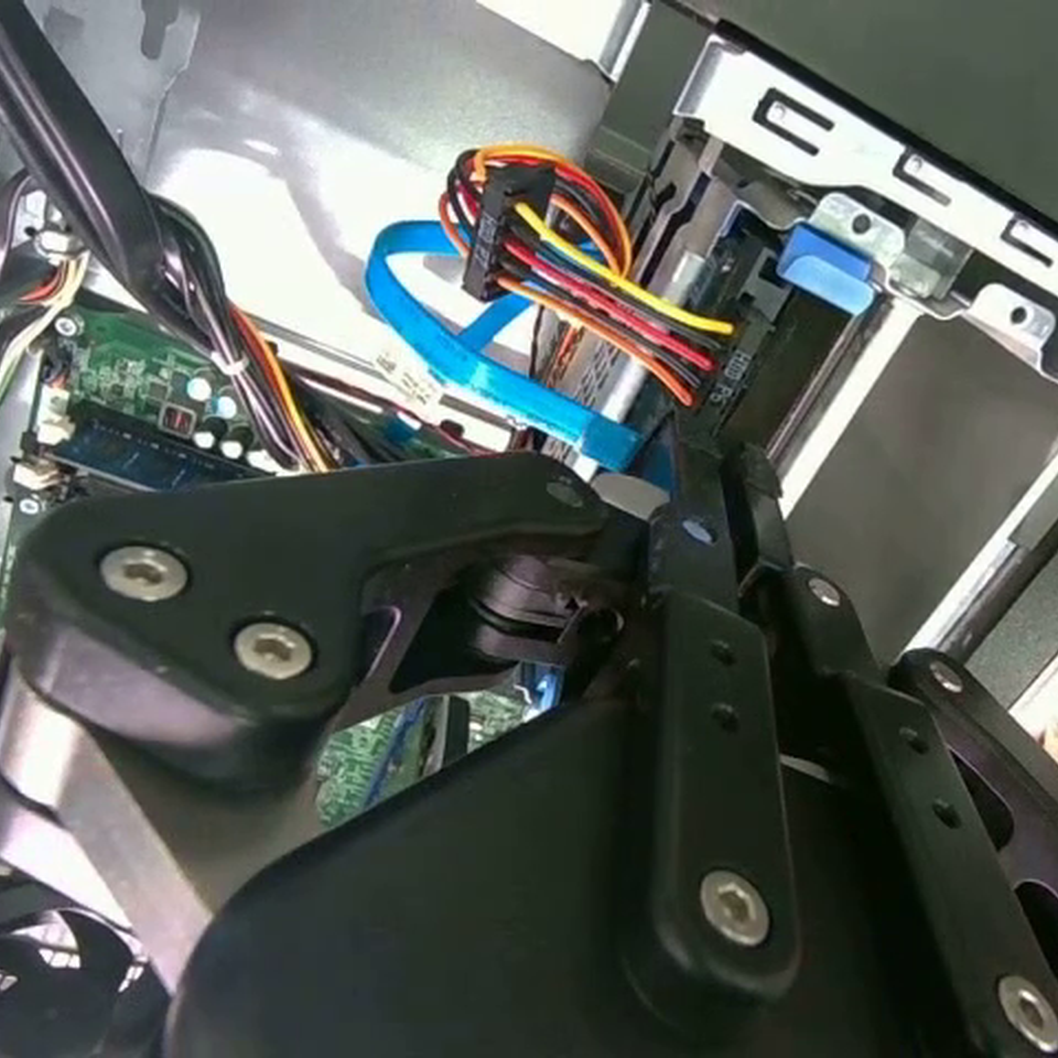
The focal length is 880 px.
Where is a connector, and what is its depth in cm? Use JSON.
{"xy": [512, 186], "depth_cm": 14.9}
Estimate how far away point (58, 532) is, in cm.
7.1
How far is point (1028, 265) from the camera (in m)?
0.146
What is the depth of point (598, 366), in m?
0.206
